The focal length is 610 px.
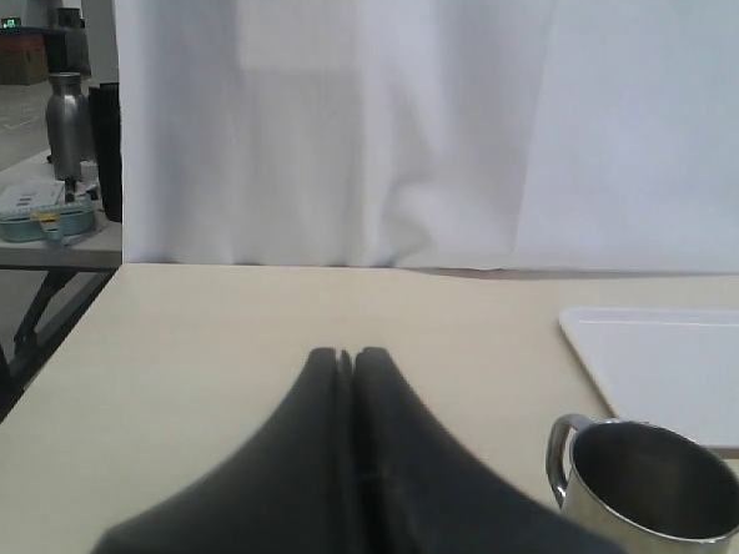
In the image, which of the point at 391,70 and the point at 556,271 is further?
the point at 556,271

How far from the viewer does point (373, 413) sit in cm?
9.1

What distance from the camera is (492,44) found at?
609 mm

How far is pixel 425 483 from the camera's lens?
0.235 ft

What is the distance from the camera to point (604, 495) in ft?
1.111

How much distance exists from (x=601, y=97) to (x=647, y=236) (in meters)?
0.177

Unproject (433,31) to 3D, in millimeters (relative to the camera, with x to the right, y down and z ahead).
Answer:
(64, -243, 605)

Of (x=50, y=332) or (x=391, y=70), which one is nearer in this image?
(x=391, y=70)

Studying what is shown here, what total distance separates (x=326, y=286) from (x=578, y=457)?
1.311 ft

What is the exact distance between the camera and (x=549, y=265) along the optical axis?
722 millimetres

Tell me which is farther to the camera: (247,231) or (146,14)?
(247,231)

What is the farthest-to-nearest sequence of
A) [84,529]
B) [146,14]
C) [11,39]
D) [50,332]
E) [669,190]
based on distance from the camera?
[11,39] → [50,332] → [669,190] → [146,14] → [84,529]

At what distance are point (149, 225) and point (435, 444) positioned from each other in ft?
2.228

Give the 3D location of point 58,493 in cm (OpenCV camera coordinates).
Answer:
(-20.4, 14.2, 40.7)

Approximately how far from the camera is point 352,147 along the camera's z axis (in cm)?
65.5

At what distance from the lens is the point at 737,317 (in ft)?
2.118

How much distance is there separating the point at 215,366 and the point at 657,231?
20.13 inches

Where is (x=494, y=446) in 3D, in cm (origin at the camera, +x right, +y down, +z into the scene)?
(9.2, 12.4, 46.0)

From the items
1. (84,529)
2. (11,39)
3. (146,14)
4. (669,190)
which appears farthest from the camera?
(11,39)

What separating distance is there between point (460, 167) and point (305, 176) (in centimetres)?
17.0

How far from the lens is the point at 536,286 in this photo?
700 millimetres

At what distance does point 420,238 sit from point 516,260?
0.115m

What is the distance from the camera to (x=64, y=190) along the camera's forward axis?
0.986 meters
